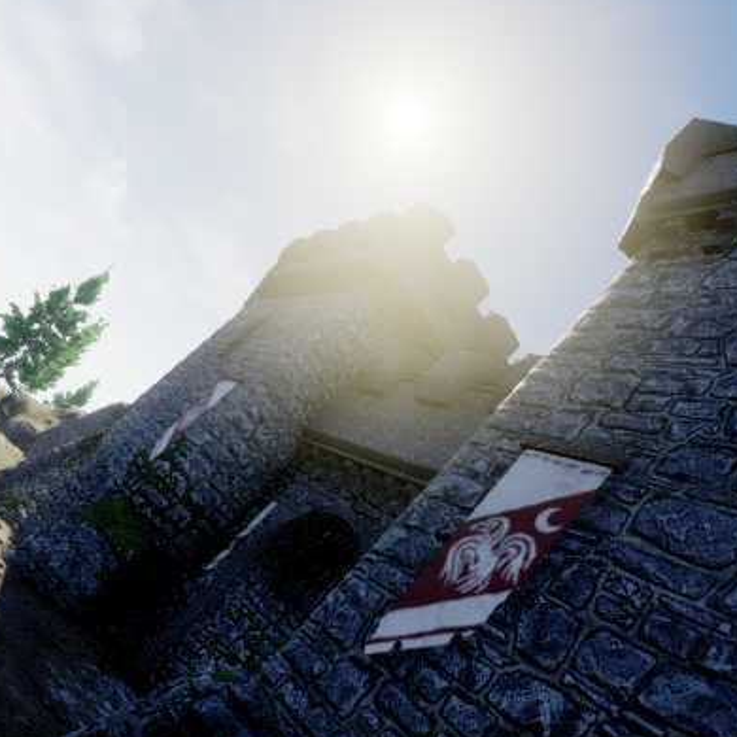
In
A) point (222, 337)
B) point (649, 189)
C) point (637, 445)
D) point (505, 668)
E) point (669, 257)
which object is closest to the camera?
point (505, 668)

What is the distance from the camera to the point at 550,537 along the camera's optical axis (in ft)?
25.3

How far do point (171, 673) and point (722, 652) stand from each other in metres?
14.4

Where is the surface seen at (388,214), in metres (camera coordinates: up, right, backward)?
(5.83, 0.69, -23.60)

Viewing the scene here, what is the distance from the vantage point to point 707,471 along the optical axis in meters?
7.38

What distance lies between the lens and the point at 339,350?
68.0 feet

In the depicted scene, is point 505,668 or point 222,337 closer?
point 505,668

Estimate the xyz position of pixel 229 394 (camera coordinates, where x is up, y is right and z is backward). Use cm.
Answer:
(-90, -471, -2007)

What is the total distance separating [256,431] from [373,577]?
35.9 ft

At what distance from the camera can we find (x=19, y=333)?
3736 cm

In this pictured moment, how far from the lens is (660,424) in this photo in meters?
8.42

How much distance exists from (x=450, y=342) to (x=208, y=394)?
9.01m

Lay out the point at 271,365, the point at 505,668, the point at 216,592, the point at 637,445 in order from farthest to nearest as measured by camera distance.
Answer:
the point at 271,365, the point at 216,592, the point at 637,445, the point at 505,668

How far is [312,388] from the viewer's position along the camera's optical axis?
66.5 feet

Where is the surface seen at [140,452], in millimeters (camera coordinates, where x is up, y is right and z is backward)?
(-2951, -7920, -20407)

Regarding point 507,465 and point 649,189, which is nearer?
point 507,465

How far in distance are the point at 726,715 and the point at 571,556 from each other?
7.79 ft

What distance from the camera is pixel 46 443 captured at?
41170 mm

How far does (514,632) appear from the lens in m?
6.97

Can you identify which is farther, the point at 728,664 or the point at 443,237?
the point at 443,237

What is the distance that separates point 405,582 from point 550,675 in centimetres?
264

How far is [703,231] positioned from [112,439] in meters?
21.3

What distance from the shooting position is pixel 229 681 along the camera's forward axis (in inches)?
333
